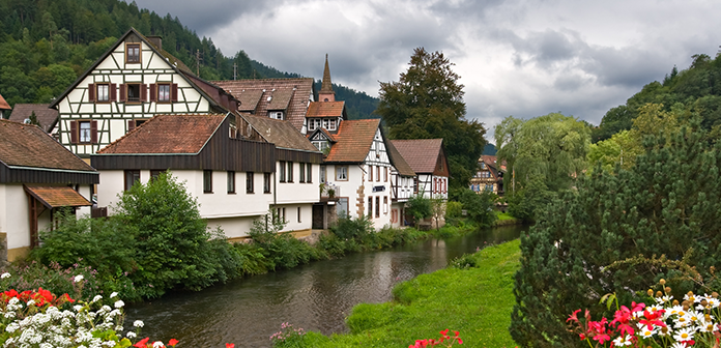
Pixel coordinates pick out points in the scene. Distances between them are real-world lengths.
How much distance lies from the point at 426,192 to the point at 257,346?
116 feet

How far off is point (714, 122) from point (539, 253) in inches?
2249

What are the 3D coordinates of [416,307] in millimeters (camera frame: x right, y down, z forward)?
(1495, 3525, 15109)

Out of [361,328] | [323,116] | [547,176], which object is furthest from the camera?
[547,176]

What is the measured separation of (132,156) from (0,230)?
667cm

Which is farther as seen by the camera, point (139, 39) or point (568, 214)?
point (139, 39)

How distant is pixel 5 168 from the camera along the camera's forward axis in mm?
15742

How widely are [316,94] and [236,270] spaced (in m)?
24.4

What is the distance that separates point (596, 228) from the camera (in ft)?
22.2

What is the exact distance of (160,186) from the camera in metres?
19.6

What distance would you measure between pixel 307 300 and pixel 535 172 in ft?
119

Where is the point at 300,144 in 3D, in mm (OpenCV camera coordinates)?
(-3168, -1570, 30344)

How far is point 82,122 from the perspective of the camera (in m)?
31.5

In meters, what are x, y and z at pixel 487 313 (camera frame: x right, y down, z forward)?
(2.88, 3.17, 12.97)

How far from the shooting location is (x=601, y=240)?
6.34 m

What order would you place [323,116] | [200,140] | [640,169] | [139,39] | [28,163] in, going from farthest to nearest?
1. [323,116]
2. [139,39]
3. [200,140]
4. [28,163]
5. [640,169]

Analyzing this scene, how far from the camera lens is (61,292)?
1454 cm

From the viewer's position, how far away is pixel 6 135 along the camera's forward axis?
17781mm

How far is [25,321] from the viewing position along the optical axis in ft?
17.2

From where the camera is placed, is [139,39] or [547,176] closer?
[139,39]

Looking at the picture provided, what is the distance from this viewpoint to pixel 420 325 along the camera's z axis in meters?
12.7

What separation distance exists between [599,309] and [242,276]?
17.7 meters

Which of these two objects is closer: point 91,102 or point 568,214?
point 568,214
